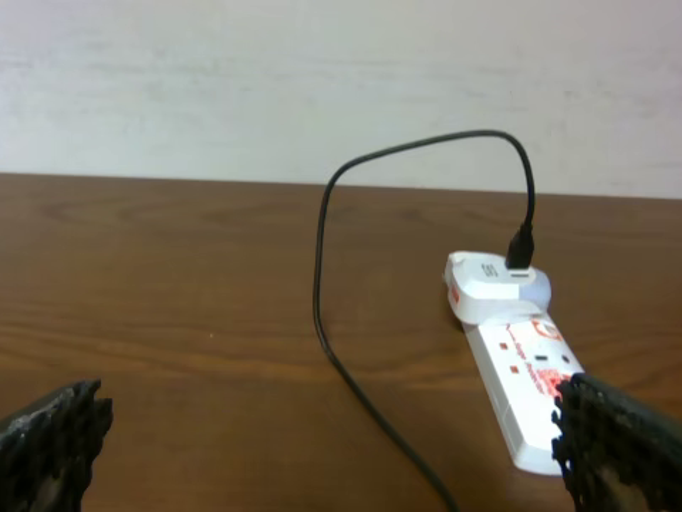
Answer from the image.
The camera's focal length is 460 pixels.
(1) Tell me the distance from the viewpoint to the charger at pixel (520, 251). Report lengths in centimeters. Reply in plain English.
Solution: Seen from the camera, the charger at pixel (520, 251) lies at a depth of 34.2cm.
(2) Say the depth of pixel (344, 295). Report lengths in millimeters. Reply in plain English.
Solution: The z-distance from the camera to pixel (344, 295) is 399mm.
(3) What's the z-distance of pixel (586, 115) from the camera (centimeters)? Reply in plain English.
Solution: Pixel (586, 115) has a depth from the camera of 57.5cm.
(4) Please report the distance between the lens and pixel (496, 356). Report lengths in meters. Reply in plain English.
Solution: The distance from the camera to pixel (496, 356) is 0.317m.
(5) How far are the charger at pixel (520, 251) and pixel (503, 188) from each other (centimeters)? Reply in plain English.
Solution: As the crow flies, the charger at pixel (520, 251) to pixel (503, 188) is 30.7cm.
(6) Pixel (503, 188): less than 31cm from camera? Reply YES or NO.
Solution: NO
